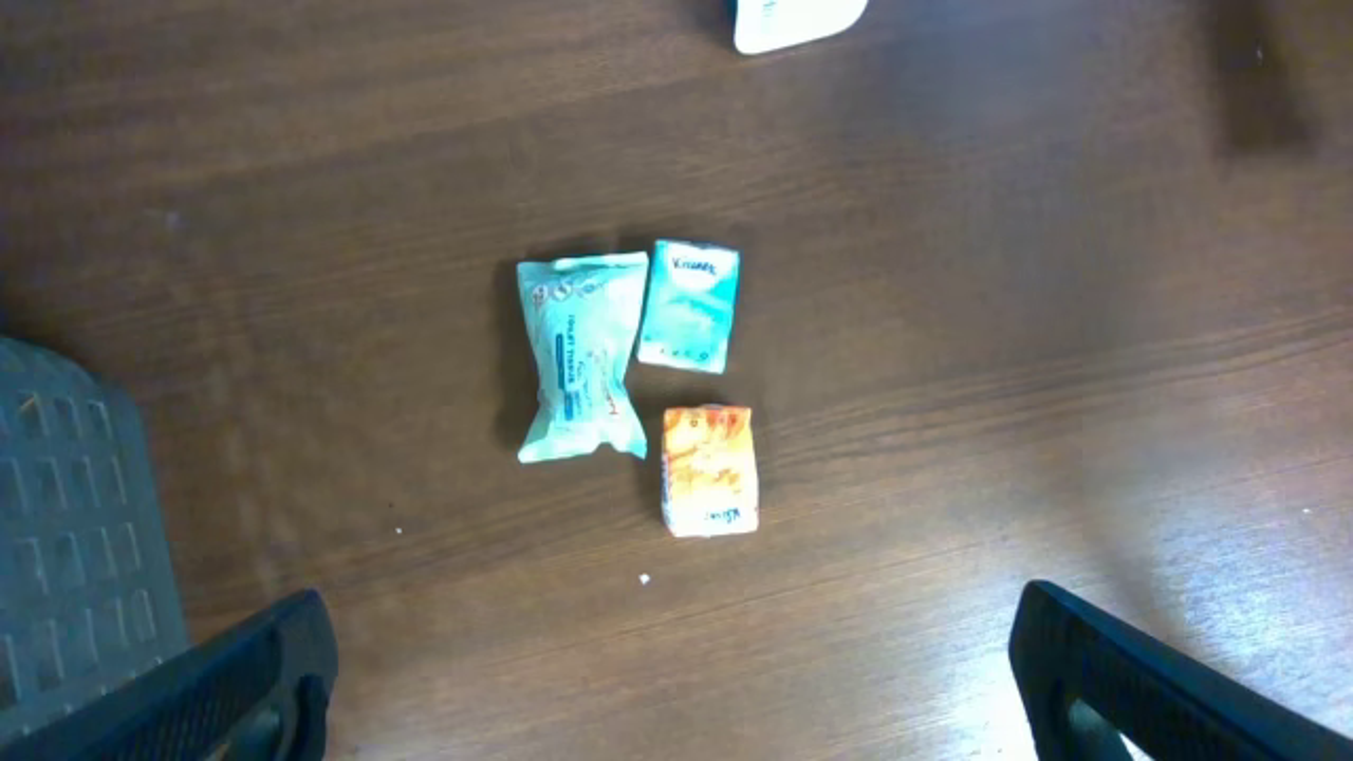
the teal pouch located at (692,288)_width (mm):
50
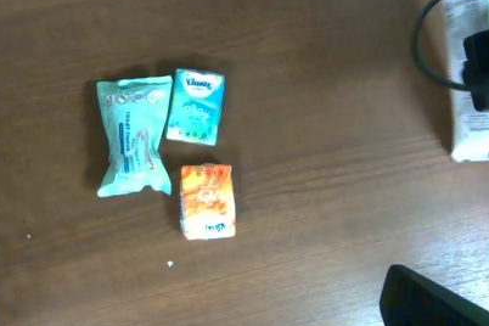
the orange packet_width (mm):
52
